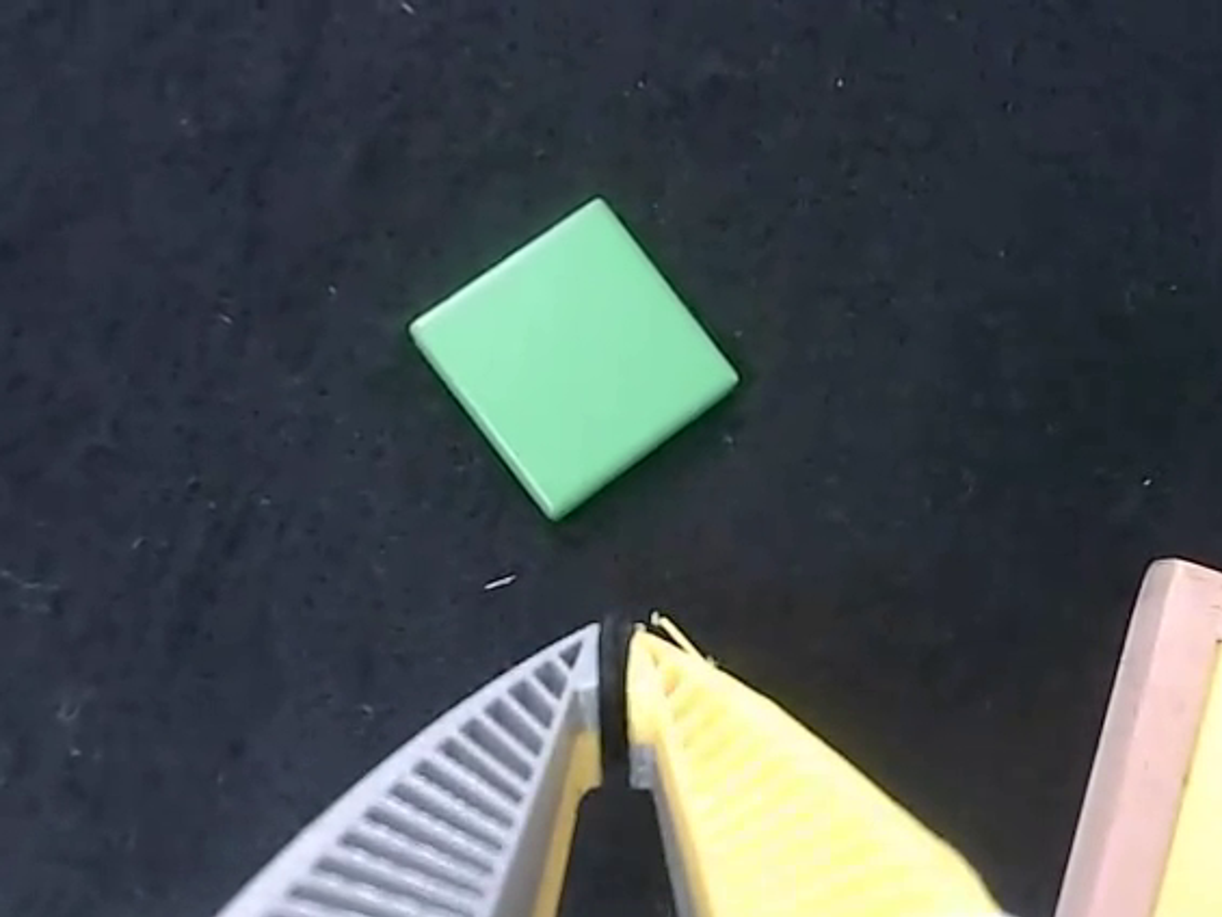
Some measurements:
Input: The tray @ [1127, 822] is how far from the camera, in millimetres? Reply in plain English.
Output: The estimated depth of the tray @ [1127, 822] from the camera is 148 millimetres.
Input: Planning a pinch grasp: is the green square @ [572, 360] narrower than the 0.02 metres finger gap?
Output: No.
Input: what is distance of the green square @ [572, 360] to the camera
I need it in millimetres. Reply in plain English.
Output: The camera is separated from the green square @ [572, 360] by 144 millimetres.
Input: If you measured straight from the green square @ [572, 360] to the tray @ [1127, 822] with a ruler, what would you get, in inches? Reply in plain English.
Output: The 3D distance between the green square @ [572, 360] and the tray @ [1127, 822] comes to 4.2 inches.
